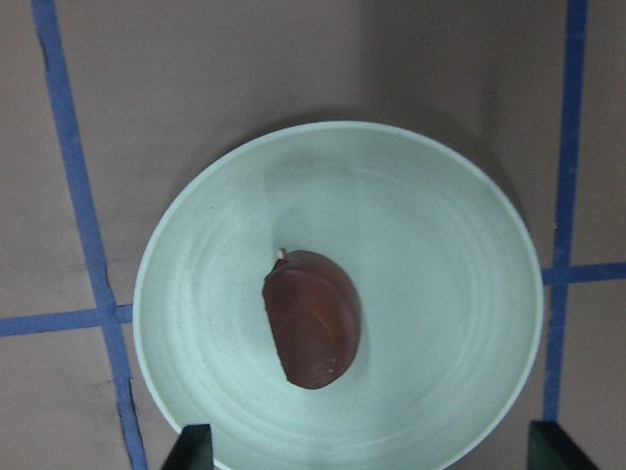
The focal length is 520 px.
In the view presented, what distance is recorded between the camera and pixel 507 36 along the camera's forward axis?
9.55 inches

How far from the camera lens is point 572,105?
0.827 ft

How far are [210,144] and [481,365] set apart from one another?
0.182 m

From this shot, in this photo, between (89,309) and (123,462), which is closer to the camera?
(89,309)

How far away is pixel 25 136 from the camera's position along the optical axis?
24.6 centimetres

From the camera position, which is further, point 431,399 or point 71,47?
point 431,399

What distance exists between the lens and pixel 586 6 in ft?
0.788

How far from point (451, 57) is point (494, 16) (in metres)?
0.027

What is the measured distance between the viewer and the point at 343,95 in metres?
0.247

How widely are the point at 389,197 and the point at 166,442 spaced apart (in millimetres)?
186

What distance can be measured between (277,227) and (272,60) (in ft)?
0.258

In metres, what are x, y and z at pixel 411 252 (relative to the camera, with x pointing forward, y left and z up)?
(0.265, -0.051, -0.009)

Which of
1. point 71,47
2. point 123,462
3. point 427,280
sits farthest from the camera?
point 123,462

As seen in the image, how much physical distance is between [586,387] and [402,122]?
190 mm

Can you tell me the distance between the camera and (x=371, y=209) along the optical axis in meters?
0.258

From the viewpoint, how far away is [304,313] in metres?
0.230

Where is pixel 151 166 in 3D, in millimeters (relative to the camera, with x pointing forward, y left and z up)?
(252, 78, 33)

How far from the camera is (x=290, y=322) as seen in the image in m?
0.232

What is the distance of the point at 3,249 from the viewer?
25.9 cm

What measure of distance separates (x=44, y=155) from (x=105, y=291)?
0.237ft

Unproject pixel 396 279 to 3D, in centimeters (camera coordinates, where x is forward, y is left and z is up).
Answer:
(26.9, -4.4, -2.3)

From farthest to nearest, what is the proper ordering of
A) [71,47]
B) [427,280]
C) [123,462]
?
[123,462]
[427,280]
[71,47]

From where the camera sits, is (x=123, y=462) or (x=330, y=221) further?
(x=123, y=462)
